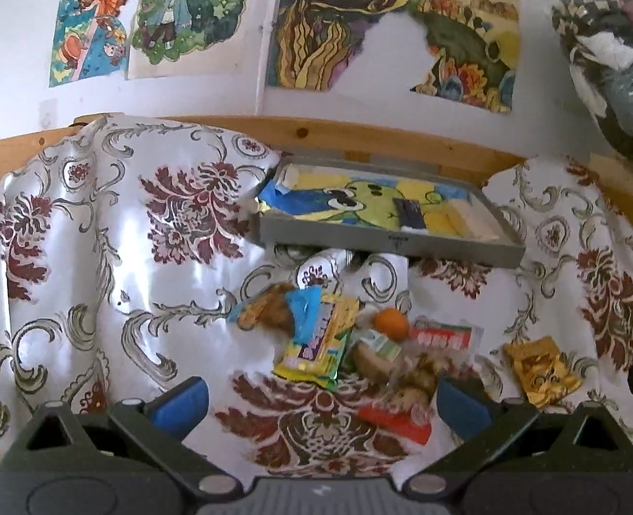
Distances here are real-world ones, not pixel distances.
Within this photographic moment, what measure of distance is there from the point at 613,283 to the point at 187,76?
0.82 metres

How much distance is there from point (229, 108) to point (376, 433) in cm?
66.8

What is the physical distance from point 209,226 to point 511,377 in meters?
0.38

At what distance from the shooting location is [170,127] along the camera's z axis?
50.6 centimetres

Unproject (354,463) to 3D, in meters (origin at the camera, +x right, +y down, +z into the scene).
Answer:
(0.025, 0.137, 0.209)

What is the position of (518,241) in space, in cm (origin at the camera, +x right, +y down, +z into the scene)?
(28.4, -2.8, 44.9)

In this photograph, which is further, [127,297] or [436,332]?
[436,332]

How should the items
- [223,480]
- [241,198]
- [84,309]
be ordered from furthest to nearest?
1. [241,198]
2. [84,309]
3. [223,480]

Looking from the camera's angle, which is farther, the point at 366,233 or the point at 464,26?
the point at 464,26

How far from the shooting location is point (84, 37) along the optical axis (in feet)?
1.96

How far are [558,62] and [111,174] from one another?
3.093 ft

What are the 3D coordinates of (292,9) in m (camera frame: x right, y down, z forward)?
(-0.051, -0.516, 0.608)

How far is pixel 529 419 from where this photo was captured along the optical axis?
7.4 centimetres

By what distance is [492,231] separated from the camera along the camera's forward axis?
1.531 feet

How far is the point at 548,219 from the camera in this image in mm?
482

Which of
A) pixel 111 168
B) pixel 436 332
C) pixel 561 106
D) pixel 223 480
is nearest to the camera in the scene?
pixel 223 480

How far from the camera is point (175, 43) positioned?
62.6 centimetres

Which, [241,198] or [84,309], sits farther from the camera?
[241,198]

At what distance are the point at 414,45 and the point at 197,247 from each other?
600mm

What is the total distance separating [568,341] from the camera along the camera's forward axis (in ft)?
1.02

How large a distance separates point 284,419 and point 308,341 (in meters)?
0.09

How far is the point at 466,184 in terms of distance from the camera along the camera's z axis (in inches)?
25.03

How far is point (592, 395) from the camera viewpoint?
23.1 centimetres
